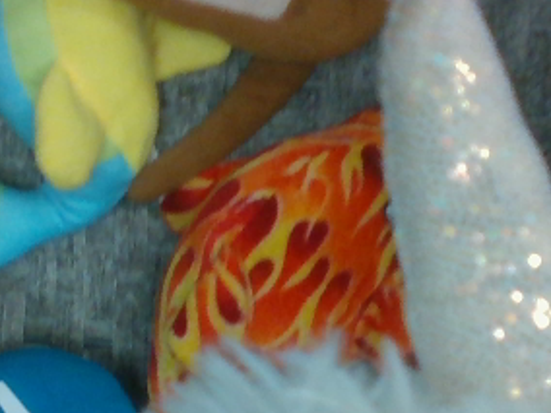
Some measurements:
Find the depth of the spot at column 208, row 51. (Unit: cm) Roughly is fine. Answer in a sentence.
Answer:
Relative to the camera, the spot at column 208, row 51 sits at a depth of 55 centimetres.
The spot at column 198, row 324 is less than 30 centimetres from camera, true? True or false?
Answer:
false
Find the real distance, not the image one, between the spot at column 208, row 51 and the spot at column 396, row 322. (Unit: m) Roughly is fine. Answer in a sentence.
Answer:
The spot at column 208, row 51 and the spot at column 396, row 322 sit about 0.15 metres from each other.
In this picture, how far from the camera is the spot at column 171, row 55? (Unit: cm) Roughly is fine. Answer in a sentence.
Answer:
The spot at column 171, row 55 is at a depth of 54 centimetres.
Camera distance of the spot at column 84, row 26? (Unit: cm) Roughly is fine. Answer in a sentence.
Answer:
The spot at column 84, row 26 is at a depth of 50 centimetres.
